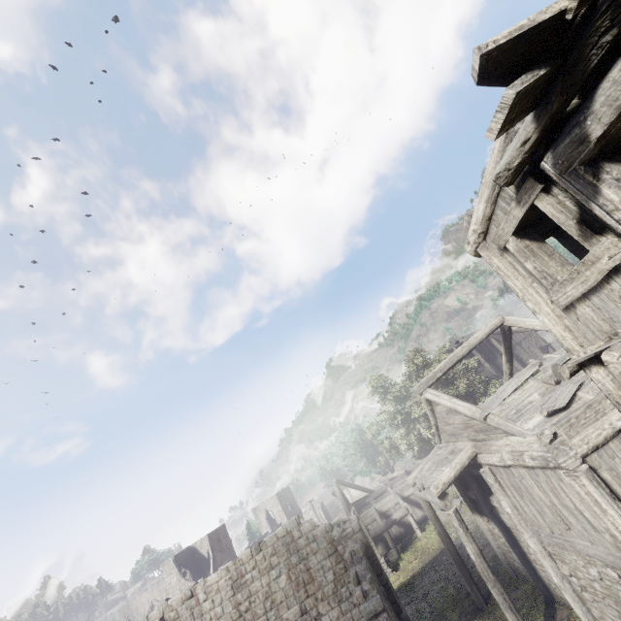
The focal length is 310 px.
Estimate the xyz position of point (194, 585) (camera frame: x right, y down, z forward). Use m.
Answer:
(-5.50, 13.05, 14.73)

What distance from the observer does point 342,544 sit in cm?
1438

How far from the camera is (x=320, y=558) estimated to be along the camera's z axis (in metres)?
14.5

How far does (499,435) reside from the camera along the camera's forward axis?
9820 mm

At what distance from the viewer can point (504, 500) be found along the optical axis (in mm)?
11070

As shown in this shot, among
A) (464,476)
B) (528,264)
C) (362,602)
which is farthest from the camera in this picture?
(464,476)

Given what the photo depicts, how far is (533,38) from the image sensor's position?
285 cm

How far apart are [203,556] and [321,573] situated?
38.5 meters

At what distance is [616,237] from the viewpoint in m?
3.79

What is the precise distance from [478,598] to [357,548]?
5.96 m

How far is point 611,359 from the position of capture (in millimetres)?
4082

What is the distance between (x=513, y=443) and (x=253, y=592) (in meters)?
13.4

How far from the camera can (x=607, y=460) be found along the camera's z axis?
7492 mm

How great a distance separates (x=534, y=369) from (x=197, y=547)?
5046 centimetres

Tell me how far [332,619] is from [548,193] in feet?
58.5

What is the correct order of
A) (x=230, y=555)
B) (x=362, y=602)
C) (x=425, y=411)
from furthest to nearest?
(x=230, y=555)
(x=425, y=411)
(x=362, y=602)

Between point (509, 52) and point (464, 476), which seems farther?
point (464, 476)

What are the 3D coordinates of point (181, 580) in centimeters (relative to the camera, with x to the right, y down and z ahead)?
(-1526, 3207, 3684)

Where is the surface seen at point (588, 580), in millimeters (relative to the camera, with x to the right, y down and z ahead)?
(8044, 7819, 8984)

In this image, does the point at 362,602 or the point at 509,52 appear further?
the point at 362,602

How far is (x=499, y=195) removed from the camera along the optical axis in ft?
16.1

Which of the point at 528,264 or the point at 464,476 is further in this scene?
the point at 464,476

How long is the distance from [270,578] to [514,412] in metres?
13.2
